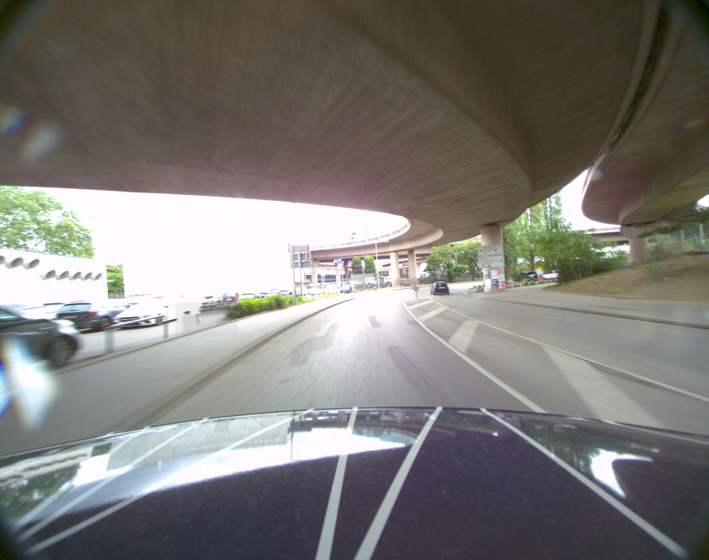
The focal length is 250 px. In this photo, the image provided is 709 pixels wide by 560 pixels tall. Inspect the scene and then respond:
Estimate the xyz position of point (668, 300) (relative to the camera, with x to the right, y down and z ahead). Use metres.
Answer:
(14.35, 0.84, 11.44)

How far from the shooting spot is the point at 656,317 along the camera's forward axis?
27.6 feet

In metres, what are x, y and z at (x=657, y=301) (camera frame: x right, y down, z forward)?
(13.90, 0.87, 11.48)

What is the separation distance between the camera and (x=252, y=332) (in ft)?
27.7

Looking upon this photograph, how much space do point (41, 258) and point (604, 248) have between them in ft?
187

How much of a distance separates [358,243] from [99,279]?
48905mm

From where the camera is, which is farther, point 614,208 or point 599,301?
point 614,208

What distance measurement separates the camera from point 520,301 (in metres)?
15.8

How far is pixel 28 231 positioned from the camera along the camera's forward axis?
115ft

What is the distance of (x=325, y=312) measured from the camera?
14.3 m

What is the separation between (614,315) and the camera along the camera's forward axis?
9372 mm

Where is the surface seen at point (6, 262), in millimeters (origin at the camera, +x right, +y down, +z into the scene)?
(-31571, -1830, 22511)

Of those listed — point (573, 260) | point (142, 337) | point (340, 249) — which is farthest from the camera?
point (340, 249)

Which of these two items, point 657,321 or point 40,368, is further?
point 657,321

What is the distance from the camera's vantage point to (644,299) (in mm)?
12510

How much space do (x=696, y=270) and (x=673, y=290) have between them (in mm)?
3956

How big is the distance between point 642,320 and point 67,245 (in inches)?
2446

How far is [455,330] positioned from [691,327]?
6378mm

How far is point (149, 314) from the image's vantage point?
13.2 meters

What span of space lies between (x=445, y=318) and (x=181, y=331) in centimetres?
1220

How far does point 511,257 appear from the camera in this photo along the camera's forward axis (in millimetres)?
44594

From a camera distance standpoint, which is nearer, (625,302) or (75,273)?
(625,302)

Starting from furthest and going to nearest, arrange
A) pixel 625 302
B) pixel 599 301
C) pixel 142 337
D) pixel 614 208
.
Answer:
pixel 614 208
pixel 599 301
pixel 625 302
pixel 142 337
